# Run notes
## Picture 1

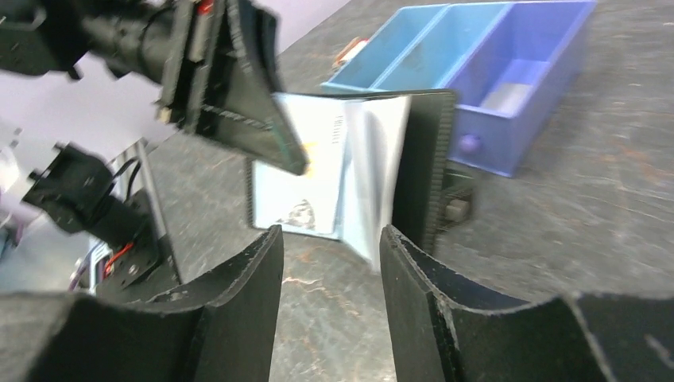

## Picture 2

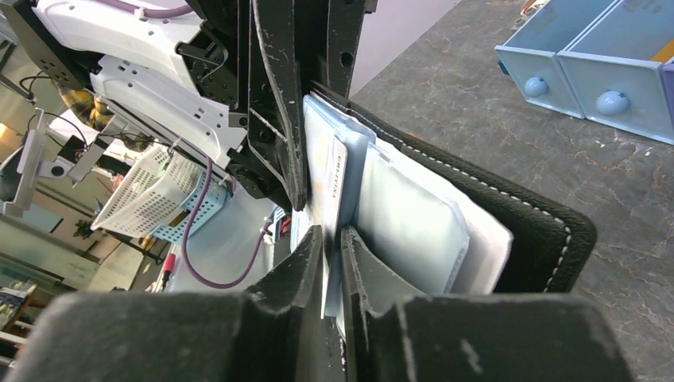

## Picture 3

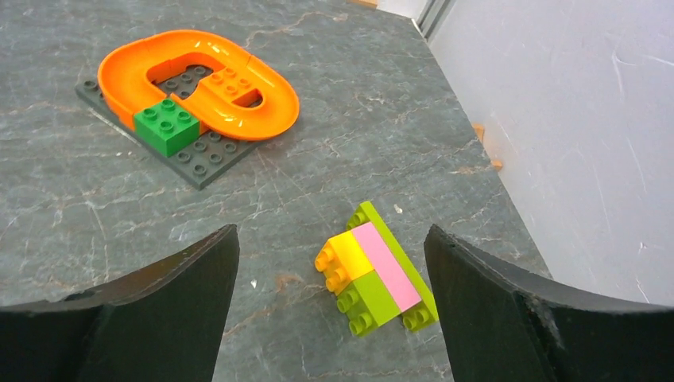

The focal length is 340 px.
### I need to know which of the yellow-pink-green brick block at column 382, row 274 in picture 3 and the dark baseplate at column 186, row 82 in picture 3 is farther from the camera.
the dark baseplate

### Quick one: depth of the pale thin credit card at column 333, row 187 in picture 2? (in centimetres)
13.6 cm

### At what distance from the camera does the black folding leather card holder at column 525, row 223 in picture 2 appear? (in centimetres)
7.7 cm

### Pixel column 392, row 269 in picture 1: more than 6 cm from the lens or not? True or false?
true

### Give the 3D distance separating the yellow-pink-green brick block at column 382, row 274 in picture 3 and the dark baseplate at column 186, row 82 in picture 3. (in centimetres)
23.0 cm

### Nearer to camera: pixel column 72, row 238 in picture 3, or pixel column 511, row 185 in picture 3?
pixel column 72, row 238 in picture 3

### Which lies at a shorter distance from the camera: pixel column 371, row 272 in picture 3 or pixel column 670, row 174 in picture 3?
pixel column 371, row 272 in picture 3

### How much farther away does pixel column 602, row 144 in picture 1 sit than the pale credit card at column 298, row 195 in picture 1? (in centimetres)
5.4 cm

